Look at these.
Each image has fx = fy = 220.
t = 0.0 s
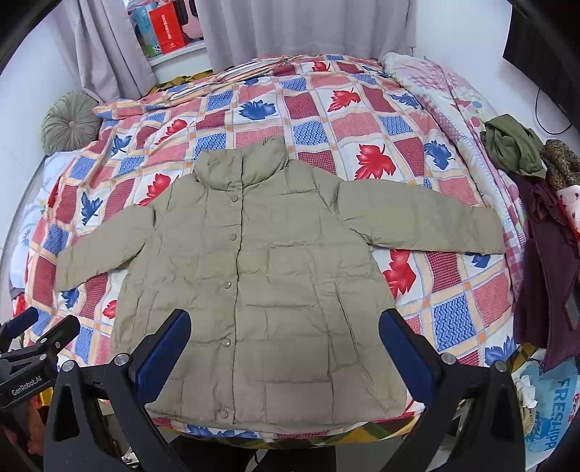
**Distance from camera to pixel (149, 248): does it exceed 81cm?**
No

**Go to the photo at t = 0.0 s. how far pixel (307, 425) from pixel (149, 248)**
Approximately 46.6cm

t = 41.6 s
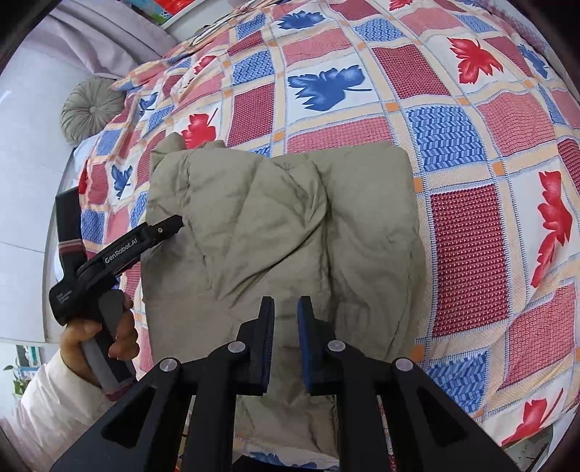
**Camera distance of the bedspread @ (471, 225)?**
Approximately 17.2cm

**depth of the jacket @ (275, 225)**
Approximately 16.6cm

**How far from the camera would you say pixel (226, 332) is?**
Approximately 16.4cm

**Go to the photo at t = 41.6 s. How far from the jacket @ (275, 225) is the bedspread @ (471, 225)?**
Approximately 20.4cm

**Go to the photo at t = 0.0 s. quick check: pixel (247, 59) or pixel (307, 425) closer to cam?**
Pixel (307, 425)

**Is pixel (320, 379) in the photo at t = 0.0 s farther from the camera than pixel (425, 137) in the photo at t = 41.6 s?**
Yes

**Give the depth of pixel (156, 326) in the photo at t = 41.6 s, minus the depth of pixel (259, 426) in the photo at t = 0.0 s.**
-6.2cm

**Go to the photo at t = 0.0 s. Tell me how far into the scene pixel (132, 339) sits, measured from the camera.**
Approximately 34.8cm

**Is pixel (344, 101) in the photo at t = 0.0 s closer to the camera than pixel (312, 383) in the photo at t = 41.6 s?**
No

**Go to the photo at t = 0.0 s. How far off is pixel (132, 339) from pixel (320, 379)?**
Approximately 36.6cm

